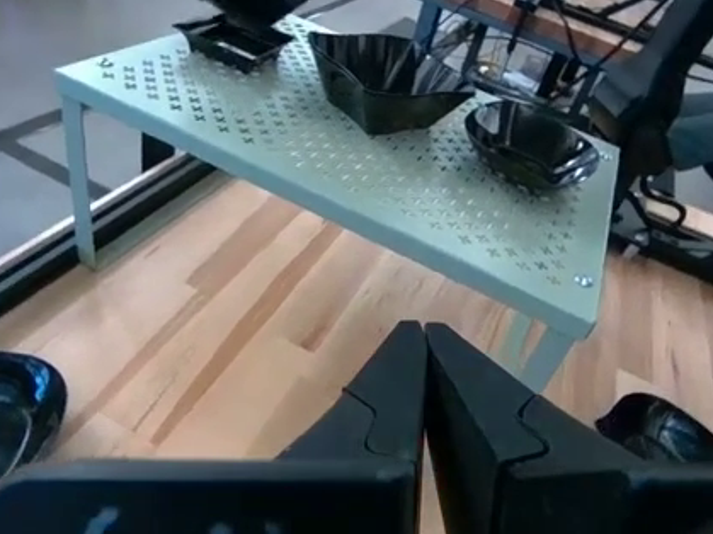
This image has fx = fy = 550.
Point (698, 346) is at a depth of 51.1 cm.
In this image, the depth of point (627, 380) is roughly 45.4 cm.
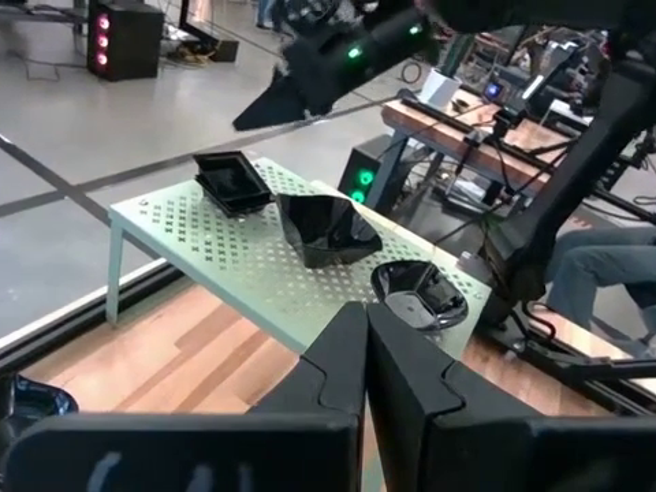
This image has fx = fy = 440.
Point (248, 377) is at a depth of 48.0 cm.
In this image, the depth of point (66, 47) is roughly 355.5 cm.
